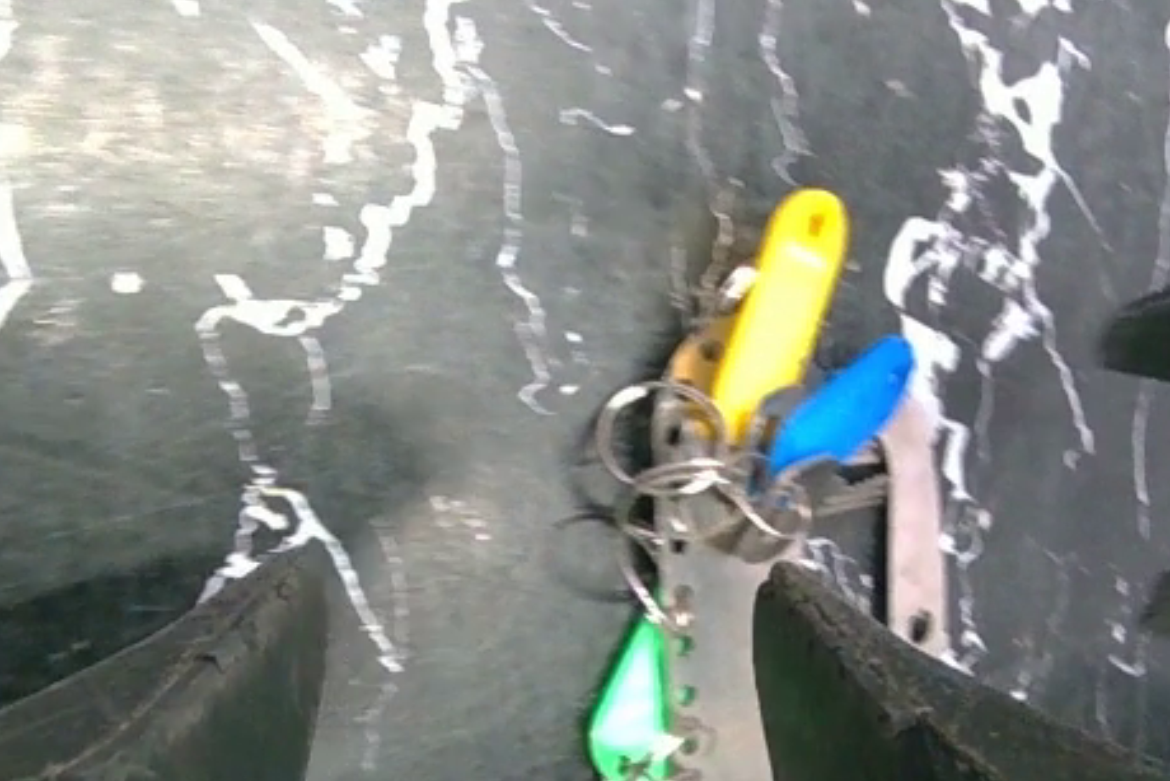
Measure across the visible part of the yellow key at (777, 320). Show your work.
Actual size ≈ 4.9 cm
Endpoints: (733, 444), (825, 191)
Size in the image = sqrt((825 - 733)^2 + (444 - 191)^2) = 269 px
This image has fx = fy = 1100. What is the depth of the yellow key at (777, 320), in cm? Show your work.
Distance from the camera = focal length * actual size / size in the image = 1100 * 4.9 / 269 = 20.0 cm
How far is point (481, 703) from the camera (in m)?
0.193
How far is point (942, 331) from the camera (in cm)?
24.5
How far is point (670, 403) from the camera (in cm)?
20.0
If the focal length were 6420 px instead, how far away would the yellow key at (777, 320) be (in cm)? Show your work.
Distance from the camera = focal length * actual size / size in the image = 6420 * 4.9 / 269 = 116.9 cm
